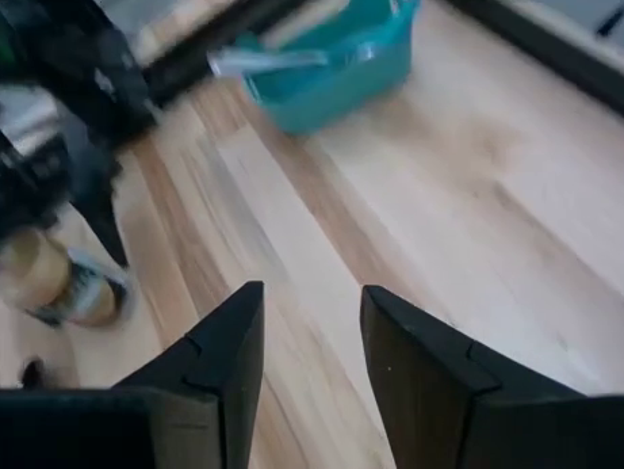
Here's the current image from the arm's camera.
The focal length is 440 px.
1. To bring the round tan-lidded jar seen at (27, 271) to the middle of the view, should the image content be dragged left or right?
right
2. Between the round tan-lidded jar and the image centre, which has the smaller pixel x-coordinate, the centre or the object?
the object
